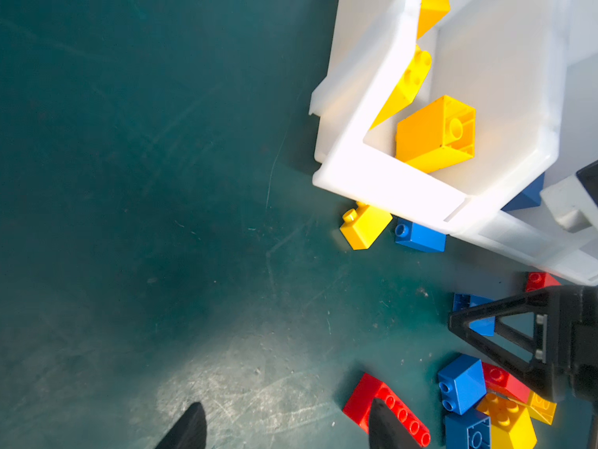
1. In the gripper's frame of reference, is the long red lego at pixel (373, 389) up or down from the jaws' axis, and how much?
Down by 72 millimetres.
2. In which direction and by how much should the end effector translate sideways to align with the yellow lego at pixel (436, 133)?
Right by 99 millimetres.
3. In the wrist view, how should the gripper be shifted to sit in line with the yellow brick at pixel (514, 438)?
Right by 195 millimetres; down by 143 millimetres.
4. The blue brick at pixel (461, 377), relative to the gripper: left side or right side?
Right.
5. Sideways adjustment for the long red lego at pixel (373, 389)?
Right by 61 millimetres.
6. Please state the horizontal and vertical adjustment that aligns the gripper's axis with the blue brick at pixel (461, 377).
Right by 146 millimetres; down by 95 millimetres.
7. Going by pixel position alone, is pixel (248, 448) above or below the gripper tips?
Below.
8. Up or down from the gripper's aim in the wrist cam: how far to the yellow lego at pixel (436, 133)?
Up by 76 millimetres.
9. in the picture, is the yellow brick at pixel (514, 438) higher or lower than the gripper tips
Lower.
